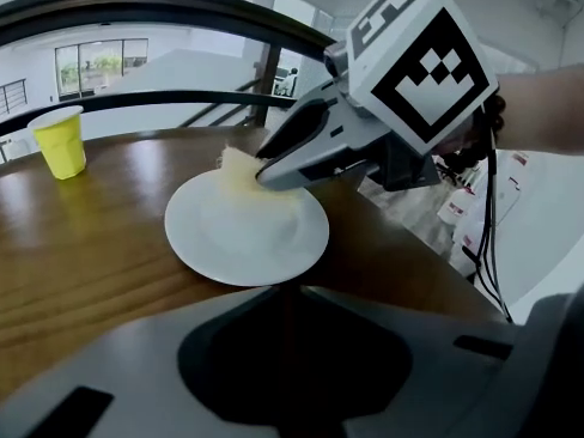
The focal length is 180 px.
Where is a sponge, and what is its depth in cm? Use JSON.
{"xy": [231, 165], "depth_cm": 18.2}
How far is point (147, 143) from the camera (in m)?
0.259
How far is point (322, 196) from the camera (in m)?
0.246
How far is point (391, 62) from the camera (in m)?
0.062
